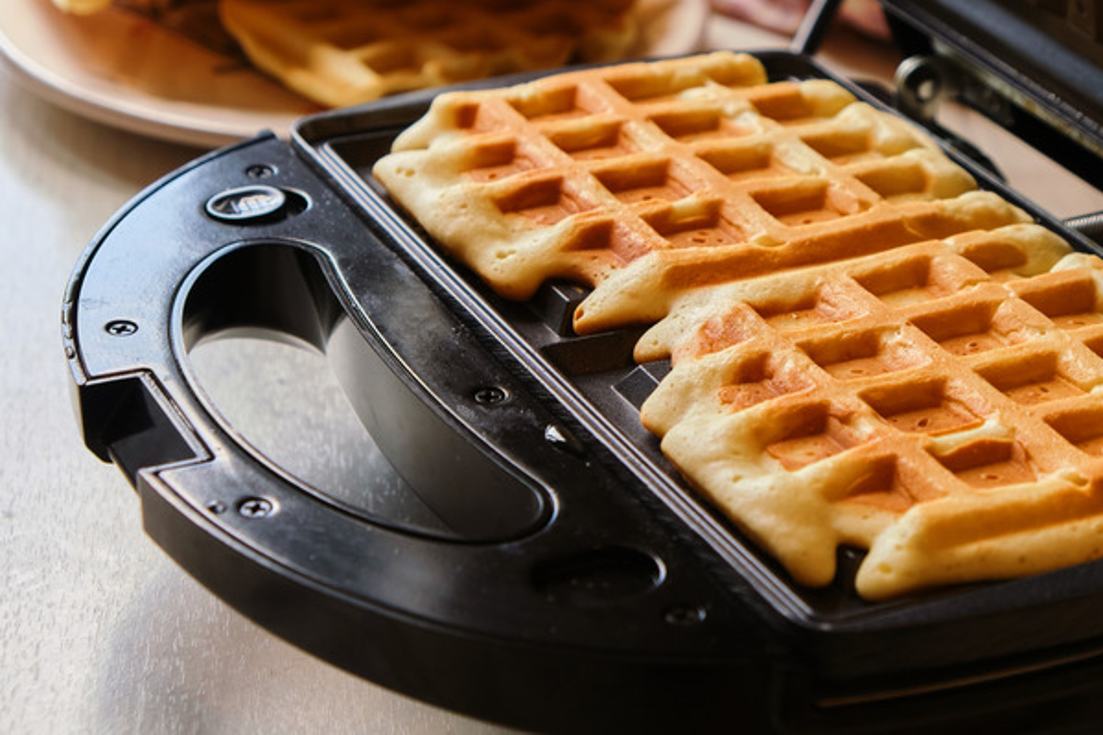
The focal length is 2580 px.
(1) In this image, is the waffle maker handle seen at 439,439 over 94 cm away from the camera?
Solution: Nope.
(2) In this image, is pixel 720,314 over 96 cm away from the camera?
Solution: Nope.
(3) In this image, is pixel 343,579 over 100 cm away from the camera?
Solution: Nope.
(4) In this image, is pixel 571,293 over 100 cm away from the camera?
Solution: Nope.
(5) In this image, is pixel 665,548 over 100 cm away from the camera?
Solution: Nope.
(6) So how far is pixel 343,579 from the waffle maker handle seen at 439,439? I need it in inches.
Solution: Approximately 2.7 in.
